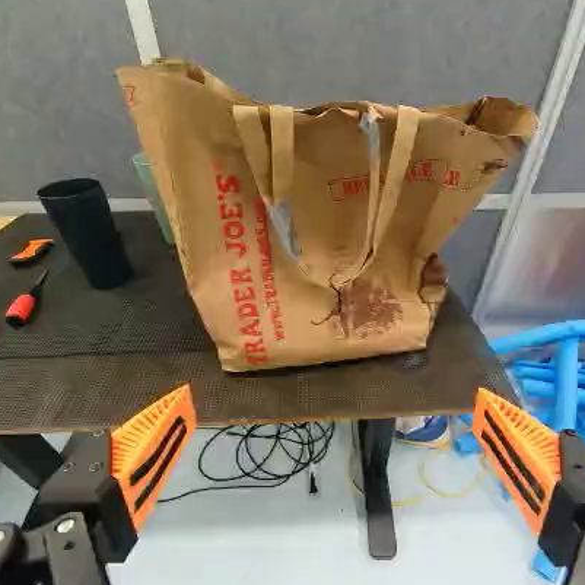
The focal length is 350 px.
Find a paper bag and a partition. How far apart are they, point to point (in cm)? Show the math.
Paper bag: at (305, 251), depth ≈ 40.3 cm
Partition: at (350, 19), depth ≈ 65.7 cm
Offset in the image plane ≈ 50.4 cm
Depth offset = 65.7 - 40.3 = 25.4 cm
Total distance = sqrt(offset in the image plane^2 + depth offset^2) = sqrt(50.4^2 + 25.4^2) = 56.4 cm
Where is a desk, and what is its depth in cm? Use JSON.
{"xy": [45, 363], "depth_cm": 47.4}
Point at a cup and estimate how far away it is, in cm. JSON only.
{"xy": [85, 237], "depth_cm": 54.4}
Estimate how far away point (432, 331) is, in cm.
52.9
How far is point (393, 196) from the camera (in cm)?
36.1
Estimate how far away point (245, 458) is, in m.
1.052
